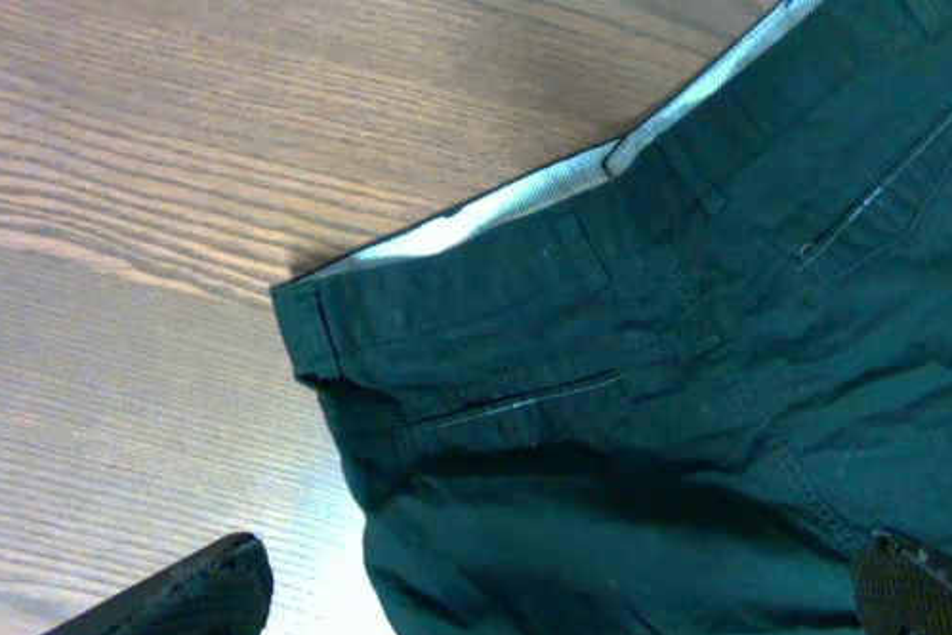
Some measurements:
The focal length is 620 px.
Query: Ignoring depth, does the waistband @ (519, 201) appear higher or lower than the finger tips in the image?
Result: Higher
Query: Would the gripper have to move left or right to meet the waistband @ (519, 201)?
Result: Left
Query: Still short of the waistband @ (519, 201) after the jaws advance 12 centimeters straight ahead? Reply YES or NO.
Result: YES
